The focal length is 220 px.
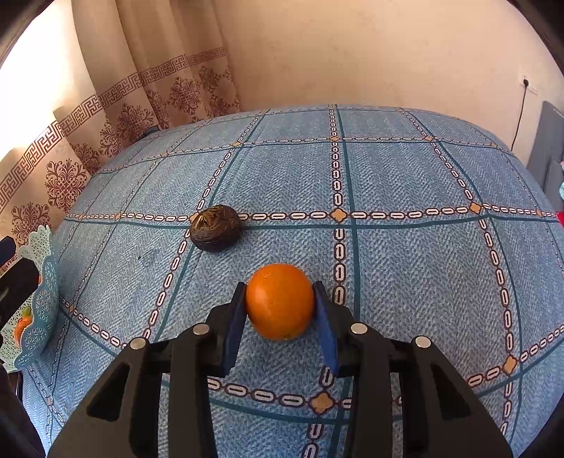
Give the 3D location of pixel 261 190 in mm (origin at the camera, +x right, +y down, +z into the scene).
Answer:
(-17, -38, 196)

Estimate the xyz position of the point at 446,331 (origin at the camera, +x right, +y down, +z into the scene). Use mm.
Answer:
(98, 58, 90)

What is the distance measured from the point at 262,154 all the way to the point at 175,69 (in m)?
0.582

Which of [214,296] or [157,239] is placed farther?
[157,239]

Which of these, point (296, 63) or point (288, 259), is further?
point (296, 63)

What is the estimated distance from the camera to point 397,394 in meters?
0.078

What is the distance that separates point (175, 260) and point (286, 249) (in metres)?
0.092

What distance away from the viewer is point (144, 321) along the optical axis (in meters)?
0.131

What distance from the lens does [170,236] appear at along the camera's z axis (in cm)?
18.2

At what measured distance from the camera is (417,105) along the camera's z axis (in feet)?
2.286

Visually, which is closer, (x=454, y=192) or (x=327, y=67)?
(x=454, y=192)

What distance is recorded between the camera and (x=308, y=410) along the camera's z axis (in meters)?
0.084

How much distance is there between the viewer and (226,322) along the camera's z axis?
0.083 metres

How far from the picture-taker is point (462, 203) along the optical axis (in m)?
0.137

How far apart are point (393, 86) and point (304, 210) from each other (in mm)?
915

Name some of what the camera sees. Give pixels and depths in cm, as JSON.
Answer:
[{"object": "dark fruit", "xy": [216, 228], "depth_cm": 15.1}, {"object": "blue bed cover", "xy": [405, 267], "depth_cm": 12.4}]

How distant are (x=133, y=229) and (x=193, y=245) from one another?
90 mm

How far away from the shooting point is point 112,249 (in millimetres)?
181
